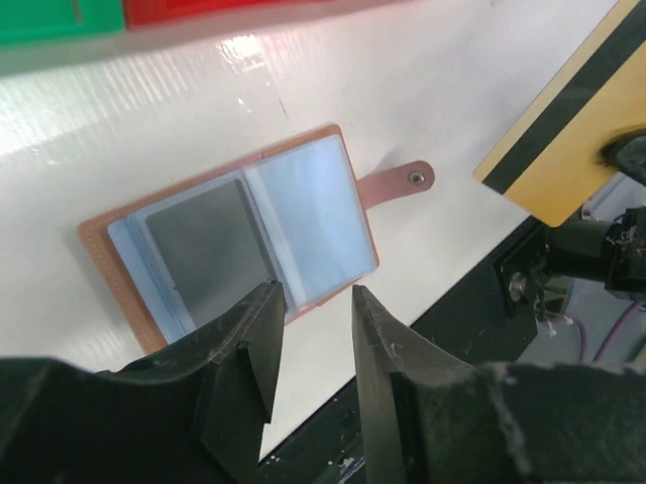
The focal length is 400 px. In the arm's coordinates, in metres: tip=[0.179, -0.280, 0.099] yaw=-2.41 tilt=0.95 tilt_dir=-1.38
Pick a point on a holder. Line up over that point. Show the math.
Holder: at (333, 152)
Where the gripper would land: (231, 260)
Offset right in the image ≈ 0.067 m
Offset up in the image ≈ 0.062 m
Image right, in the arm's axes = (cos(yaw), sin(yaw)) = (cos(-2.41), sin(-2.41)) = (-0.744, -0.668)
Image up, in the arm's axes = (-sin(yaw), cos(yaw)) = (0.668, -0.744)
Move = offset right * image right + offset up * image up = 0.067 * (-0.744, -0.668) + 0.062 * (0.668, -0.744) = (-0.008, -0.091) m
Goal = tip + move = (0.179, -0.280) + (-0.008, -0.091) = (0.171, -0.371) m
Length of the move = sqrt((-0.008)^2 + (-0.091)^2) = 0.091 m
Lined up before moving (within 0.02 m)? 0.091 >= 0.02, so no
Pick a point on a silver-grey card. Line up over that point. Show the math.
Silver-grey card: at (203, 248)
Where the gripper would land: (231, 260)
Offset right in the image ≈ -0.016 m
Offset up in the image ≈ 0.008 m
Image right, in the arm's axes = (cos(yaw), sin(yaw)) = (cos(-2.41), sin(-2.41)) = (-0.744, -0.668)
Image up, in the arm's axes = (-sin(yaw), cos(yaw)) = (0.668, -0.744)
Move = offset right * image right + offset up * image up = -0.016 * (-0.744, -0.668) + 0.008 * (0.668, -0.744) = (0.017, 0.005) m
Goal = tip + move = (0.179, -0.280) + (0.017, 0.005) = (0.196, -0.275) m
Length of the move = sqrt(0.017^2 + 0.005^2) = 0.018 m
Lined up before moving (within 0.02 m)? 0.018 < 0.02, so yes
